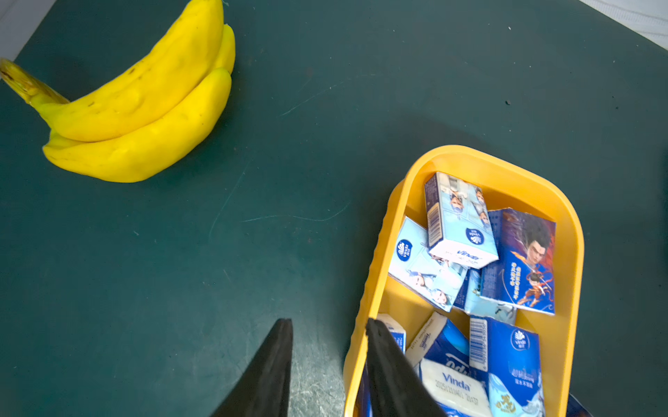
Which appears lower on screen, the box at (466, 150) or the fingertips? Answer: the fingertips
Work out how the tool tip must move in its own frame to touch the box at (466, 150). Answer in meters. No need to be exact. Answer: 0.11 meters to the right, 0.04 meters up, 0.13 meters forward
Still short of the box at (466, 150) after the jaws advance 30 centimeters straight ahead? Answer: no
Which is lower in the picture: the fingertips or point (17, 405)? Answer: point (17, 405)
